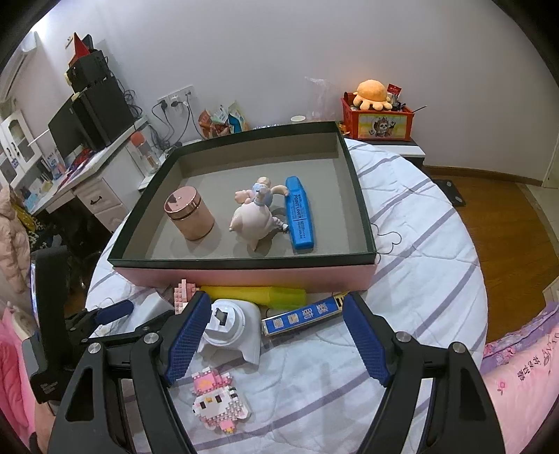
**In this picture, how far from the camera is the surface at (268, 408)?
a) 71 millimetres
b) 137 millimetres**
b

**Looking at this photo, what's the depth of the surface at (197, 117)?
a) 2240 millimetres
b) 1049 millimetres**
b

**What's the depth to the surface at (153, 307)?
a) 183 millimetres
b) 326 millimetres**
a

